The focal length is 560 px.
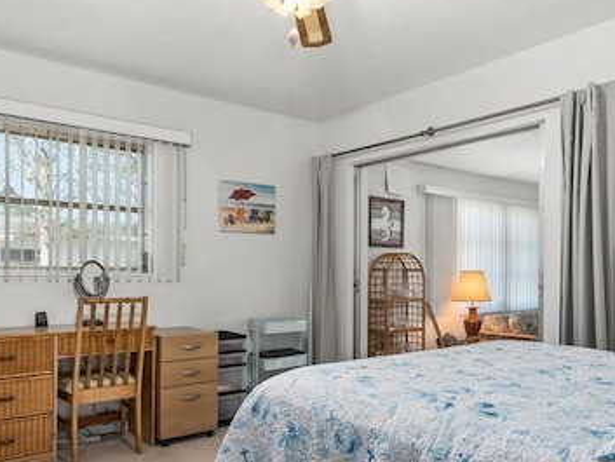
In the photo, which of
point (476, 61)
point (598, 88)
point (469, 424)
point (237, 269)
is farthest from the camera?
point (237, 269)

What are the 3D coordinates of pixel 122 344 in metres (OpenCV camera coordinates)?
(-1.14, 0.71, 3.51)

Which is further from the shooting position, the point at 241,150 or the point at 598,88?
the point at 241,150

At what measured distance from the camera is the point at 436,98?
4.03m

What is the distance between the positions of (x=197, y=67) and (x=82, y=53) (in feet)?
2.30

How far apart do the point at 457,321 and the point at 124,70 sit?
180 inches

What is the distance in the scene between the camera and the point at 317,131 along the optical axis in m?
5.19

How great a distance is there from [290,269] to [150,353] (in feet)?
5.01

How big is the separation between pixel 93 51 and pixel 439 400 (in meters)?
3.16

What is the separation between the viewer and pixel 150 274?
4.18 meters

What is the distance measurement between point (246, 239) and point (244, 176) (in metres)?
0.51

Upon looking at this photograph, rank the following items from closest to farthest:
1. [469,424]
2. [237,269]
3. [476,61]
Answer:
[469,424] < [476,61] < [237,269]

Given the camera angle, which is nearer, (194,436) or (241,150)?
(194,436)

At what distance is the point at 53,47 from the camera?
3632mm

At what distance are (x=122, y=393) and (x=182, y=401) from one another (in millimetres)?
427

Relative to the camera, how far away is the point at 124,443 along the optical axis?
145 inches

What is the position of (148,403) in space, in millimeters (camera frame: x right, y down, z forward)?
(-1058, 1164, 3754)

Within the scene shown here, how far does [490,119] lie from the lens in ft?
11.8

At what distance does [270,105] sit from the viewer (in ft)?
15.5

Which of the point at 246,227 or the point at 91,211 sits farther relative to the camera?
the point at 246,227

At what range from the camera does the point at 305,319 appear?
192 inches

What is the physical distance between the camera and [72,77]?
3945 mm

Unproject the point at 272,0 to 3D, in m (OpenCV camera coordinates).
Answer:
(-0.12, -0.83, 2.15)
